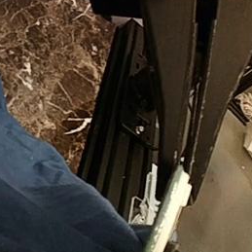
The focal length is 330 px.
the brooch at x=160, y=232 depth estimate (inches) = 4
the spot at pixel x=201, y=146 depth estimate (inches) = 4
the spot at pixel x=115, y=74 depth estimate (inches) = 21
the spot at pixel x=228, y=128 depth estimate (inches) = 31
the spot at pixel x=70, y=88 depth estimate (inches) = 18
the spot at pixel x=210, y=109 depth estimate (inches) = 4
